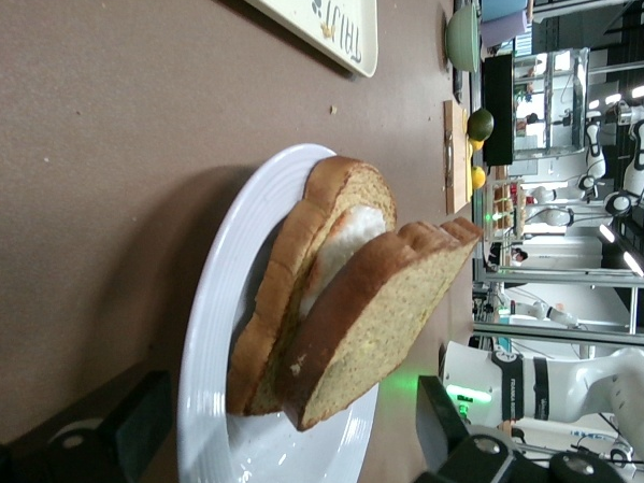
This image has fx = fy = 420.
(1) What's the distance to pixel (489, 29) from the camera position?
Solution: About 110.0cm
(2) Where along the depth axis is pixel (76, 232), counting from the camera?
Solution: About 13.2cm
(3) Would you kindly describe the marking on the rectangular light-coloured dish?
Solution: It has dark lettering printed on it.
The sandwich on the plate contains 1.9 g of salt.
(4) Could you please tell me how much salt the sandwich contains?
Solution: 1.9 g
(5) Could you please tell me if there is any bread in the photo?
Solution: Yes, there is bread in the photo.
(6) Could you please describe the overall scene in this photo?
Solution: The photo appears turned on its side and shows a sandwich on a round plate on a brown tabletop, with dark gripper fingers at the edge. Part of a light-coloured dish with lettering is nearby, and fruit and a bowl are farther back. The background is a bright, busy indoor space with several robot arms.
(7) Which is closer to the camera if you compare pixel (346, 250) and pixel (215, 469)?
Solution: Pixel (215, 469)
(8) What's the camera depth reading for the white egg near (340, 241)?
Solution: About 20.6cm
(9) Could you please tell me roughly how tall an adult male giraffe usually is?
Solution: An adult male giraffe is usually about 5 to 5.5 metres tall.
